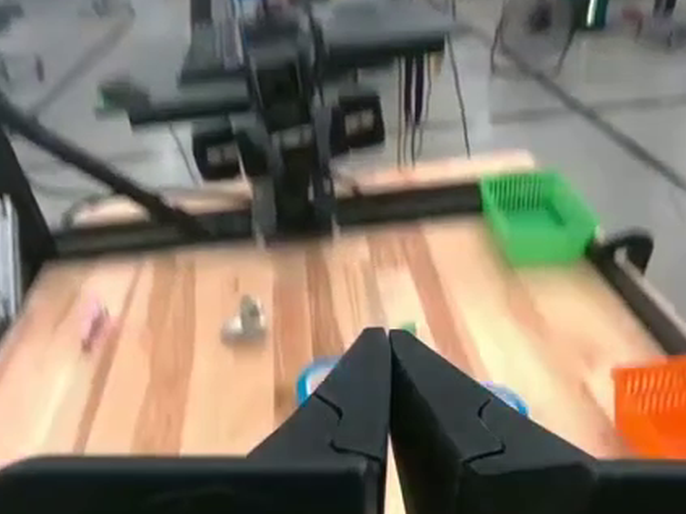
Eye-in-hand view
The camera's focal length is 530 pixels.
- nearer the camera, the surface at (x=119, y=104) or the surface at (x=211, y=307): the surface at (x=211, y=307)
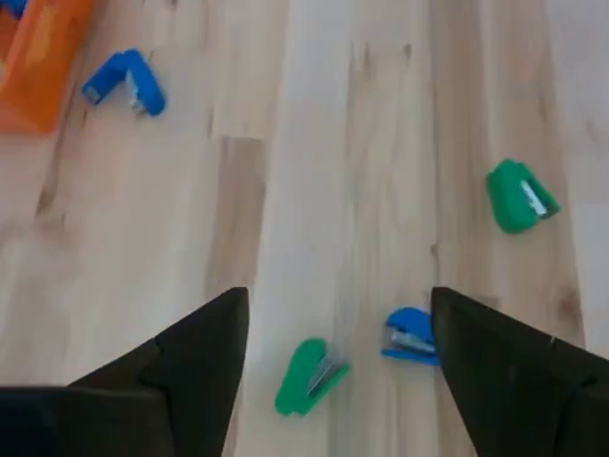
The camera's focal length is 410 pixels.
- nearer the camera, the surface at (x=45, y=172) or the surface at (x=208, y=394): the surface at (x=208, y=394)
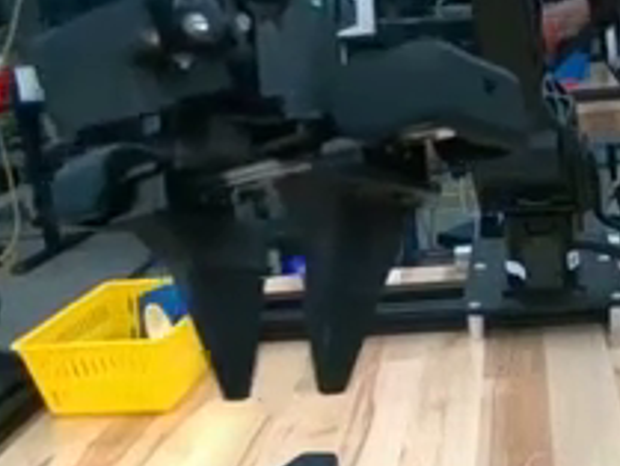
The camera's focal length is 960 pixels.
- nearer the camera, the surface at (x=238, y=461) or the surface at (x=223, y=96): the surface at (x=223, y=96)
